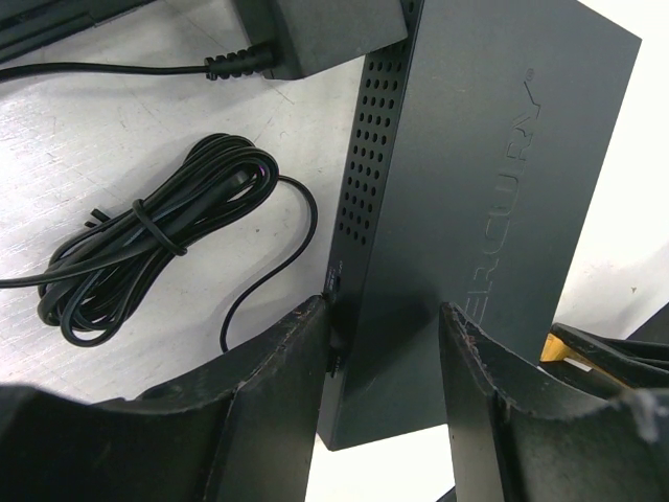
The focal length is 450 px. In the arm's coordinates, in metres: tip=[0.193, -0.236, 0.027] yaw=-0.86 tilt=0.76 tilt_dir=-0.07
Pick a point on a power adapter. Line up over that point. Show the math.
Power adapter: at (317, 31)
Going straight down, the gripper lands at: (383, 308)
Error right in the image ≈ -0.021 m
Error up in the image ≈ 0.080 m
Image right, in the arm's axes = (cos(yaw), sin(yaw)) = (cos(-0.86), sin(-0.86)) = (0.652, -0.758)
Image up, in the arm's axes = (-sin(yaw), cos(yaw)) = (0.758, 0.652)
Move = error right × image right + error up × image up = -0.021 × (0.652, -0.758) + 0.080 × (0.758, 0.652) = (0.047, 0.068) m
Goal = tip + move = (0.193, -0.236) + (0.047, 0.068) = (0.240, -0.168) m
Distance to move = √(0.047² + 0.068²) = 0.083 m
Lined up already (within 0.02 m)? 0.083 ≥ 0.02, so no
